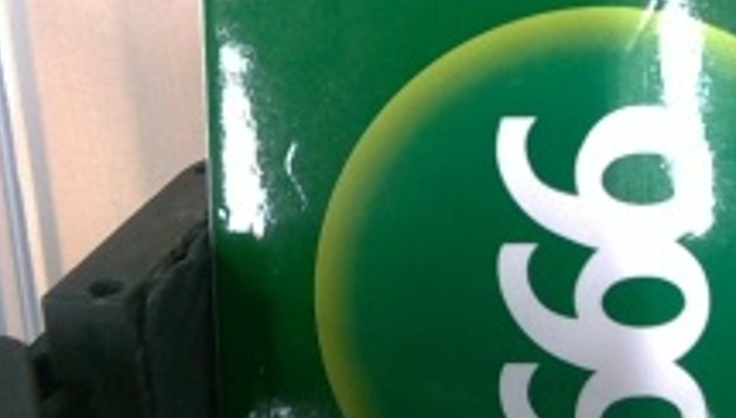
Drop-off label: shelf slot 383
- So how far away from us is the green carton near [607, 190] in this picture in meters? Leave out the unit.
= 0.064
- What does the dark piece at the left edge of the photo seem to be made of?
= Black plastic or rubber
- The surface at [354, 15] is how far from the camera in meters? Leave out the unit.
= 0.066
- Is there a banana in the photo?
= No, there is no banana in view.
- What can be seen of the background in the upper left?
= There is a plain, pale pinkish-beige surface in the background.
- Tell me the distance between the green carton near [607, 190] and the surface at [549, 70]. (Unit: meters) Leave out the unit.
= 0.012
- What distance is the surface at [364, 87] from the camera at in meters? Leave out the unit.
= 0.067
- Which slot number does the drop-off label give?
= Slot 383
